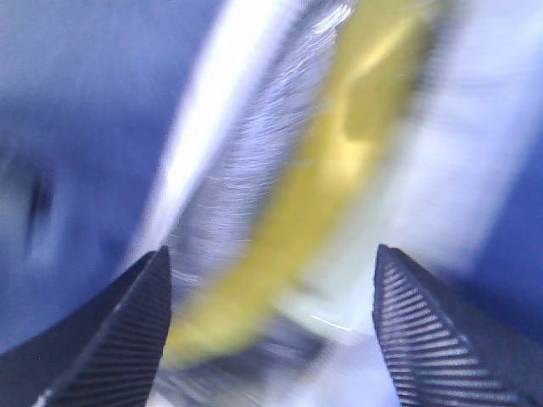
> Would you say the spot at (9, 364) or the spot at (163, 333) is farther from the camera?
spot at (163, 333)
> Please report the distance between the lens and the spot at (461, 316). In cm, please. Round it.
8
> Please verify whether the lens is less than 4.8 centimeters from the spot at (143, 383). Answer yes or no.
No.
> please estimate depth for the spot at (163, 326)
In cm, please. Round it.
11
